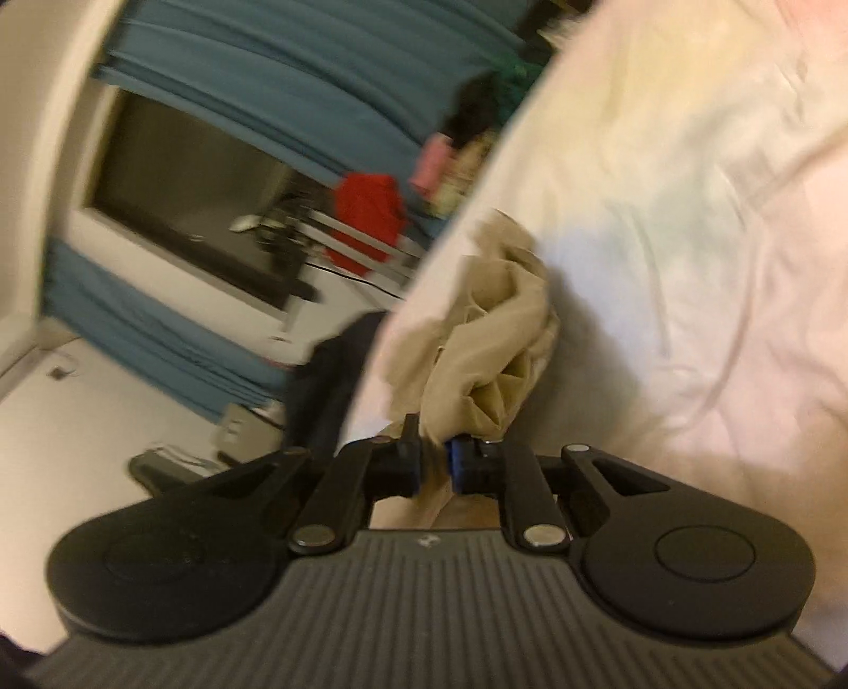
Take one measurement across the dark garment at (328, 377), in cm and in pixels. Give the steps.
Actual span ~ 11.3 cm
Edges: (298, 366), (355, 387)
Apparent span = sqrt((355 - 298)**2 + (387 - 366)**2) = 61 px
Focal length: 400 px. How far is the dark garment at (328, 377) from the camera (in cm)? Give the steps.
Depth = focal length * actual span / apparent span = 400 * 11.3 / 61 = 74.1 cm
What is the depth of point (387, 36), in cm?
127.1
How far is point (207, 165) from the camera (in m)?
1.630
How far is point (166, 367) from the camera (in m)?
1.801
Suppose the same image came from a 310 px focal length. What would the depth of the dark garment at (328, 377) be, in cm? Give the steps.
Depth = focal length * actual span / apparent span = 310 * 11.3 / 61 = 57.4 cm
